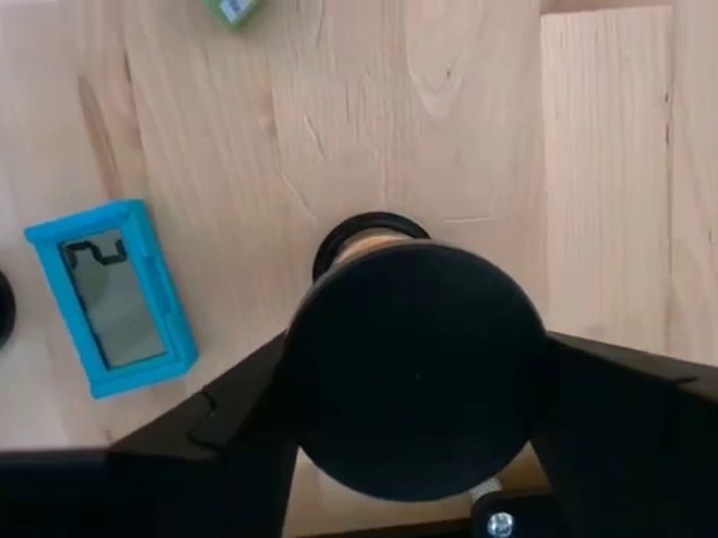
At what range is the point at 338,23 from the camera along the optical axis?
0.527 ft

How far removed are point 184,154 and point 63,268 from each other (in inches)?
2.13

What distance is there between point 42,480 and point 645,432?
0.210 feet

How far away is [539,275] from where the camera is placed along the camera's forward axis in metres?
0.18

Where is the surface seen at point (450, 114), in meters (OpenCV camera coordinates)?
(0.032, -0.053, 0.166)

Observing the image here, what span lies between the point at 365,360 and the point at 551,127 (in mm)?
127

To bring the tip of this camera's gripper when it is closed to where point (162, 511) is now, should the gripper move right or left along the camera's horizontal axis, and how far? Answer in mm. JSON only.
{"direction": "left", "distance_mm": 31}

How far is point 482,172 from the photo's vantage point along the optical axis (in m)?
0.17

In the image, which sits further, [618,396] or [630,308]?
[630,308]

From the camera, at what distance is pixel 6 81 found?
0.530 ft

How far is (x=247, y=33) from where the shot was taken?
0.16 m

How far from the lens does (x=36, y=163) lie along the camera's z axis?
0.17 meters

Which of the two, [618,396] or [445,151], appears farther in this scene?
[445,151]

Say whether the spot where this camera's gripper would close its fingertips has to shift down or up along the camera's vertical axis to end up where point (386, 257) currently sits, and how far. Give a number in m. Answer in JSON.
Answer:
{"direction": "up", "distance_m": 0.020}

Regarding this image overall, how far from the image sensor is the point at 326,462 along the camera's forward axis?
8.2cm

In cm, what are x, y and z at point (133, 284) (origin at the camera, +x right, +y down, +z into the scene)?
(-7.5, 0.5, 16.3)

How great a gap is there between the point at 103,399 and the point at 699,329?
22.6cm

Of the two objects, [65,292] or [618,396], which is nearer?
[618,396]

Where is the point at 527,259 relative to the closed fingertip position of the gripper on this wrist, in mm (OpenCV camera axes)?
(49, -22, 66)

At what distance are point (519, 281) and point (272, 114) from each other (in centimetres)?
10.6

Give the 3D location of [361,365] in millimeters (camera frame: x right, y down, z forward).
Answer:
(0, 16, 81)

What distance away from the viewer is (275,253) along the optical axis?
0.17 meters

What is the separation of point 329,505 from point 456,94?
0.528 feet

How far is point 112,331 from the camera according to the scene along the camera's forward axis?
16.5 centimetres

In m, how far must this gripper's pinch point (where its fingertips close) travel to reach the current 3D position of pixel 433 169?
0.08
